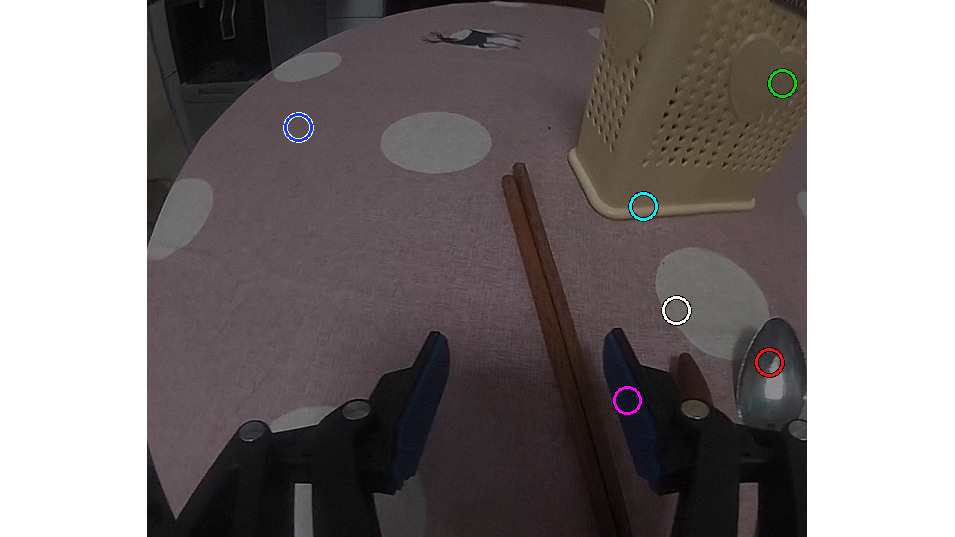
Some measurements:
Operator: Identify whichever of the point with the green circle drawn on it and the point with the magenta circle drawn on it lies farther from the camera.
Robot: the point with the green circle drawn on it
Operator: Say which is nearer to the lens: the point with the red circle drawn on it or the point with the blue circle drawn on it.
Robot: the point with the red circle drawn on it
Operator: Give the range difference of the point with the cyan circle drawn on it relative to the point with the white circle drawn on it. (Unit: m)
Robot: ~0.033 metres
